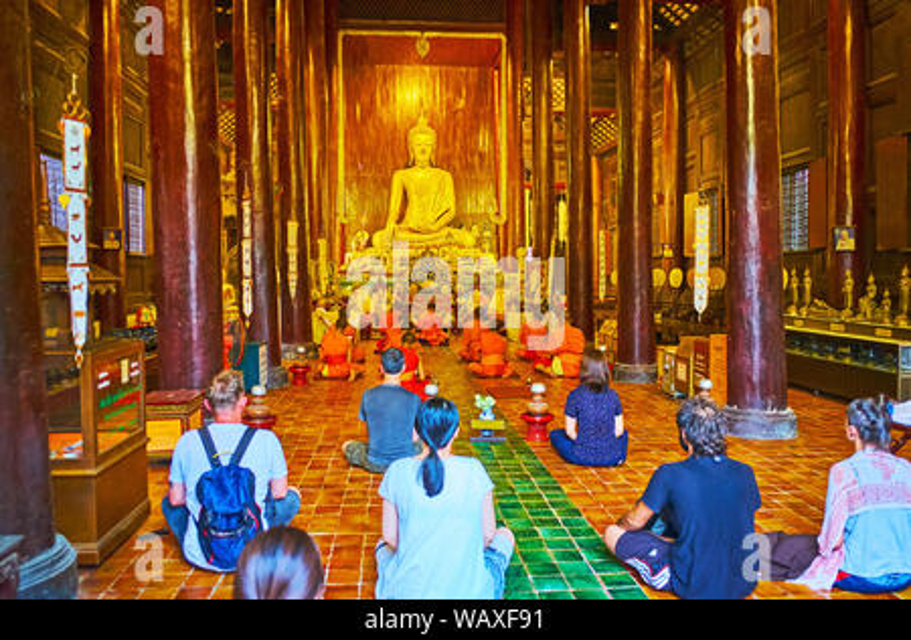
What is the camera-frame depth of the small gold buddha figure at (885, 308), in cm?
750.8
